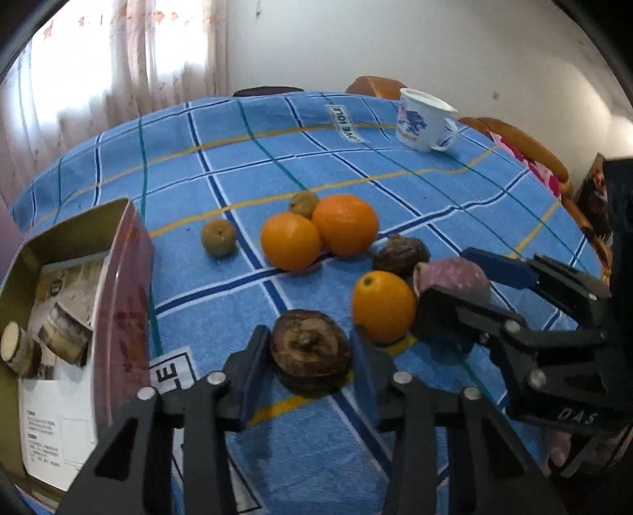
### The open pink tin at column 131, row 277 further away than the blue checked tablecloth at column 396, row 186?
no

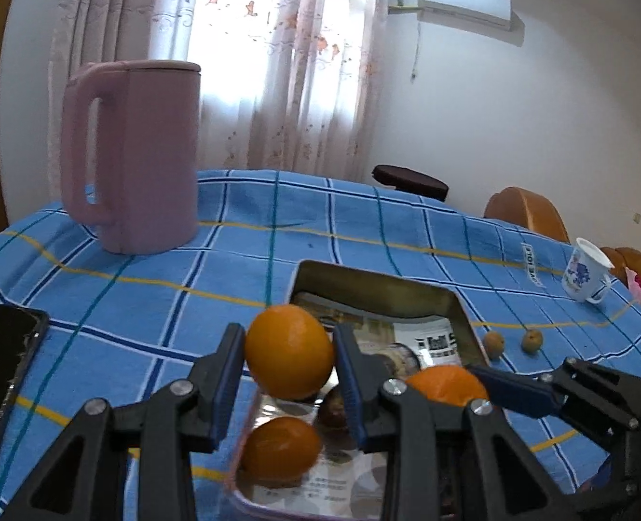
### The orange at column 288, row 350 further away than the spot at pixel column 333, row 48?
no

